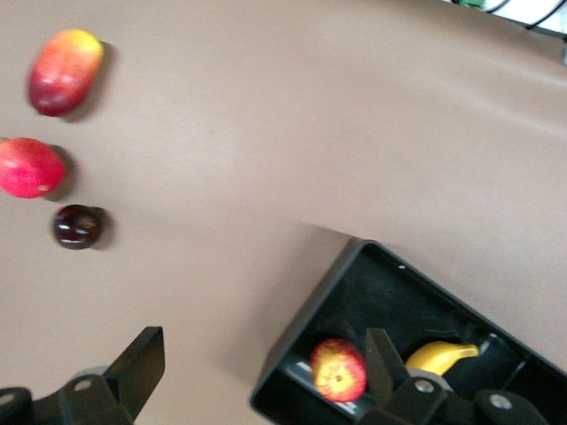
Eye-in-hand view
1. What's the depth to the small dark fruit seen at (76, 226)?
17.3 inches.
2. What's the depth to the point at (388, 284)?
18.8 inches.
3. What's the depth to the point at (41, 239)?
19.5 inches.
